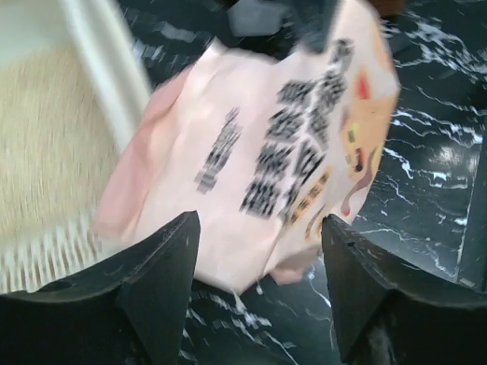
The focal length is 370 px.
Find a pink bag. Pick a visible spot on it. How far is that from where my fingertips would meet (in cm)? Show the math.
Where the fingertips would meet: pixel (258, 223), depth ≈ 14.9 cm
Pink bag: pixel (260, 144), depth ≈ 25.1 cm
Ahead = object depth - fingertip depth = 25.1 - 14.9 = 10.2 cm
Right of the fingertips ≈ 0.0 cm
Down from the fingertips ≈ -4.1 cm
Straight-line distance = √(ahead² + right² + down²) = √(10.2² + 0.0² + (-4.1)²) = 11.0 cm
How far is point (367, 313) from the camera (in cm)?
8.4
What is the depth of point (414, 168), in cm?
42.7
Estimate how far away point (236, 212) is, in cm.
23.3
